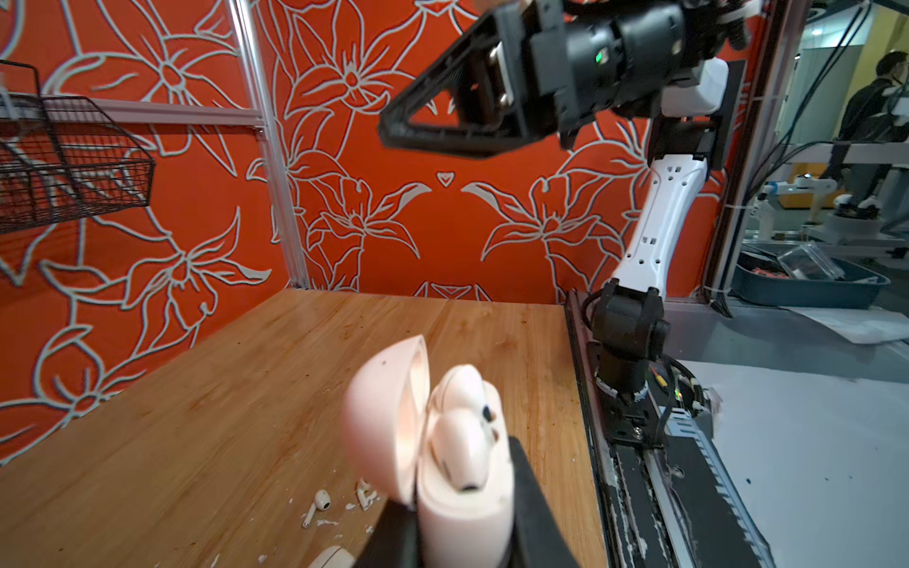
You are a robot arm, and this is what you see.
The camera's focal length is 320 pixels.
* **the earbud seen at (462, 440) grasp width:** 1.3 cm
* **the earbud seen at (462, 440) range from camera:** 6.8 cm
